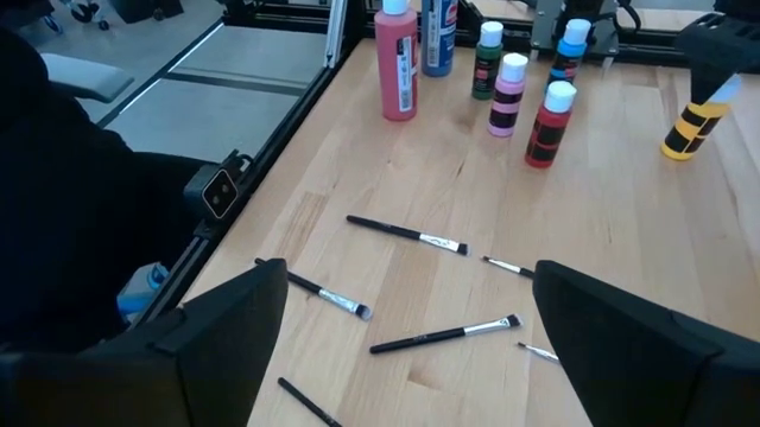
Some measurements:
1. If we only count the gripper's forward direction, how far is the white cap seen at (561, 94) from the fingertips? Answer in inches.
The approach-axis offset between the TCP and the white cap seen at (561, 94) is 12.2 inches.
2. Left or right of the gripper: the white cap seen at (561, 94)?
Relative to my fingers, the white cap seen at (561, 94) is on my right.
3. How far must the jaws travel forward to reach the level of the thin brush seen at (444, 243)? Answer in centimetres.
Moving straight along its axis, the tool tip reaches the level of the thin brush seen at (444, 243) after 26.4 centimetres.
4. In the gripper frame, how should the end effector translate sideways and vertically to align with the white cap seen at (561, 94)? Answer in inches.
To center the white cap seen at (561, 94) on the tool axis, the gripper moves 6.9 inches to the right and 1.2 inches up.
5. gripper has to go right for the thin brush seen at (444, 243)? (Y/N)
Y
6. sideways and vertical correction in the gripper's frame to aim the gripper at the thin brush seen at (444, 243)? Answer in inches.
The sideways and vertical offset from the gripper's axis to the thin brush seen at (444, 243) is 2.2 inches to the right and 4.5 inches down.
